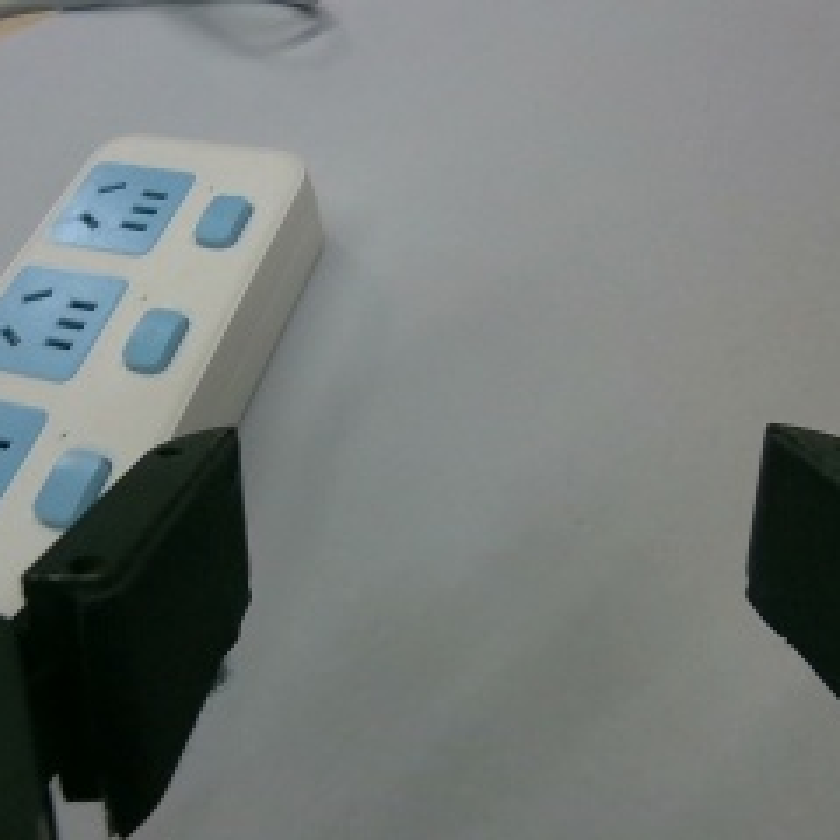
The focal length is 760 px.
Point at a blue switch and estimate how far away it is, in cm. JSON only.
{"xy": [71, 488], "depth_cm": 16.8}
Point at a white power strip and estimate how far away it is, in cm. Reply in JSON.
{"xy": [110, 355], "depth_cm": 18.9}
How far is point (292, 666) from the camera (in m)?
0.175
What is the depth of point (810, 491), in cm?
8.6
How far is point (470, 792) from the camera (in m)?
0.158
